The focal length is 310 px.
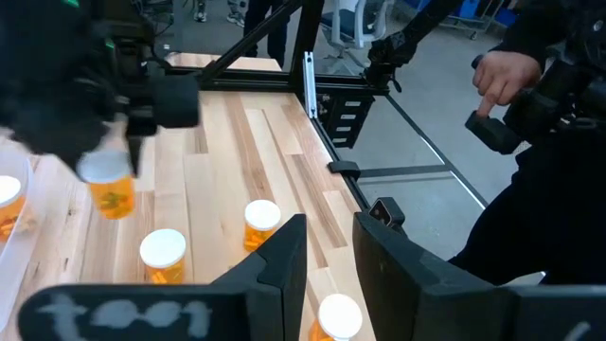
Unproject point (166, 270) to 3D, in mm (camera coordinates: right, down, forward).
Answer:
(-147, 103, 323)

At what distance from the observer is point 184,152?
532mm

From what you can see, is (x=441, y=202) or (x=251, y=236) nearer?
(x=251, y=236)

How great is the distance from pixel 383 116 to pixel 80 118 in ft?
8.35

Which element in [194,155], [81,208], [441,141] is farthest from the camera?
[441,141]

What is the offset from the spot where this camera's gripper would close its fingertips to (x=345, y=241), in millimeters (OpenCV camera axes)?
(51, 84, 360)

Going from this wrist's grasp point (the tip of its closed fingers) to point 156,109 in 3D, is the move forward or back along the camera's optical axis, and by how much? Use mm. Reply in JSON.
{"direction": "forward", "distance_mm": 162}

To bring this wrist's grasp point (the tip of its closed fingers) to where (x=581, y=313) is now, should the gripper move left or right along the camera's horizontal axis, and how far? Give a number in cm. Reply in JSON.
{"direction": "right", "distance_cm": 2.3}

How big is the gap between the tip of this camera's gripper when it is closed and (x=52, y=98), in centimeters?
20.6

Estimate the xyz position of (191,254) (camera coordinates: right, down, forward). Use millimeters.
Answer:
(-148, 105, 398)

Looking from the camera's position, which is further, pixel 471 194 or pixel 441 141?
pixel 441 141

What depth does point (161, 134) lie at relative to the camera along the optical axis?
1.818 ft

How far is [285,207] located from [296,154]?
0.14 metres

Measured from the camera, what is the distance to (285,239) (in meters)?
0.08

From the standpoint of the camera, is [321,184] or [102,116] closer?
[102,116]

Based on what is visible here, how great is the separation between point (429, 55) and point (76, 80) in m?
4.53

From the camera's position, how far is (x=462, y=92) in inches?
132.45

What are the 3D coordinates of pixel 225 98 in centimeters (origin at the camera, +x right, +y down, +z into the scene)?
(-17.8, -16.9, 68.9)

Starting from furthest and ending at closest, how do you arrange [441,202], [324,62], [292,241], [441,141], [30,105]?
[324,62], [441,141], [441,202], [30,105], [292,241]

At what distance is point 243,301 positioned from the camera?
36 mm

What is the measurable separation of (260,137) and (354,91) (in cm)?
33.8

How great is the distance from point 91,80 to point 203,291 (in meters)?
0.24

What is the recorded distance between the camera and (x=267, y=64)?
2.726 feet

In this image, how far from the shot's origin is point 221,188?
49.2cm

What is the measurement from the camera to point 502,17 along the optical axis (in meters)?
4.47

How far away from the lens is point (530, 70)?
413 mm

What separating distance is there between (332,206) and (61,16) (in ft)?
1.38
